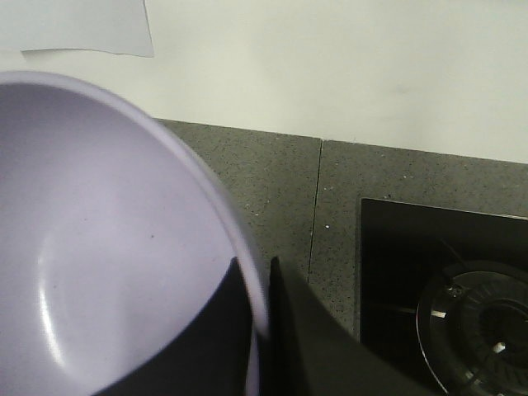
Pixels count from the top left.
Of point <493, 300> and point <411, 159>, point <411, 159> is lower.
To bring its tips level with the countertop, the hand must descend 33.2 cm.
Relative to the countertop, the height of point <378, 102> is 7.9 cm.
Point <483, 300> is 2.7 cm above the countertop.
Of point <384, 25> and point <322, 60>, point <384, 25> is higher.
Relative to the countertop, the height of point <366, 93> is 9.1 cm.
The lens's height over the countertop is 44.6 cm.
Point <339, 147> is 0.0 cm above the countertop.
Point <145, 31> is 15.1 cm above the countertop.
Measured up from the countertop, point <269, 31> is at 16.7 cm.
